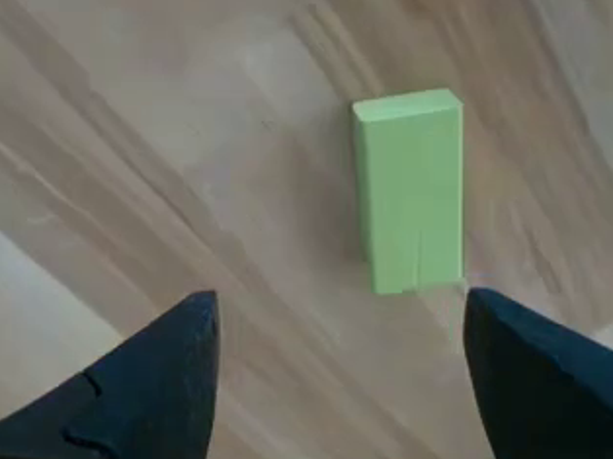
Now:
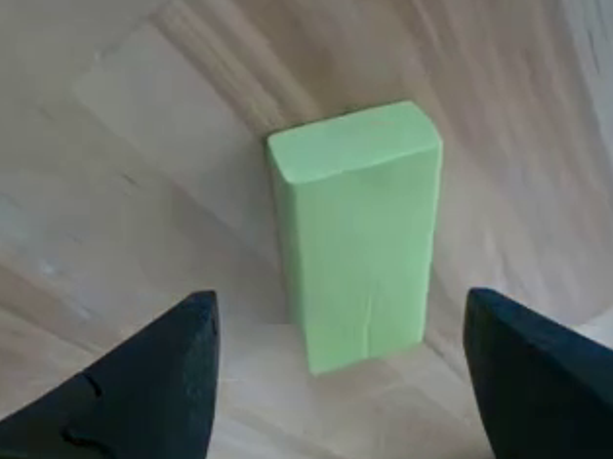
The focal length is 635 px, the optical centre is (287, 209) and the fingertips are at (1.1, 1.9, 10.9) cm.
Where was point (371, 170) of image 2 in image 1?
[415, 119]
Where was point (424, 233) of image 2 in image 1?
[454, 181]
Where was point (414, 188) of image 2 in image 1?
[444, 138]
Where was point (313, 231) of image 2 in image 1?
[378, 167]
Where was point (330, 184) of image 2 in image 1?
[389, 126]
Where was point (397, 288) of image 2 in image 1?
[438, 229]
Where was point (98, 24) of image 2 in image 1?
[254, 15]
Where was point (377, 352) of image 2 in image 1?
[426, 282]
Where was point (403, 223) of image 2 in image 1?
[438, 164]
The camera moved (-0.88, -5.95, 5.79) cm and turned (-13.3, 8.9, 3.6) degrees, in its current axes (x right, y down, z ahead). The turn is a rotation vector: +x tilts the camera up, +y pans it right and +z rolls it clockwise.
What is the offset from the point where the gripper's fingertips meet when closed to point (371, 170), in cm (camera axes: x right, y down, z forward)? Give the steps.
Same point in image 1: (415, 119)
Lens distortion: small
Without the rotation = (415, 119) rotated by (13.3, -8.9, -3.6) degrees = (308, -42)
Parallax in y = -42 - 170 = -212 px
Pixels from centre = -42 - 209 = -251 px
Depth = (focal length * move down - pixels from centre * move ahead) / parallax = (635 * (-5.95) - (-251) * 5.79) / (-212) = (-3778.25 - (-1453.29)) / (-212) = -2324.96 / (-212) = 11.0 cm
Right of the camera = (x - centre x) * depth / focal length = (371 - 287) * 11.0 / 635 = 1.5 cm
Down from the camera = (y - centre y) * depth / focal length = (170 - 209) * 11.0 / 635 = -0.7 cm
Offset = (right, down, depth) - fingertips = (1.5, -0.7, 11.0) - (1.1, 1.9, 10.9) = (0.4, -2.6, 0.1) cm
Between the fingers? no
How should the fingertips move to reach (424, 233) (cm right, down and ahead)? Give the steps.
Same point in image 1: (454, 181)
Lens distortion: small
Without the rotation = (454, 181) rotated by (13.3, -8.9, -3.6) degrees = (349, 24)
Parallax in y = 24 - 233 = -209 px
Pixels from centre = 24 - 209 = -185 px
Depth = (focal length * move down - pixels from centre * move ahead) / parallax = (635 * (-5.95) - (-185) * 5.79) / (-209) = (-3778.25 - (-1071.15)) / (-209) = -2707.1 / (-209) = 13.0 cm
Right of the camera = (x - centre x) * depth / focal length = (424 - 287) * 13.0 / 635 = 2.8 cm
Down from the camera = (y - centre y) * depth / focal length = (233 - 209) * 13.0 / 635 = 0.5 cm
Offset = (right, down, depth) - fingertips = (2.8, 0.5, 13.0) - (1.1, 1.9, 10.9) = (1.7, -1.4, 2.1) cm
Between the fingers? no
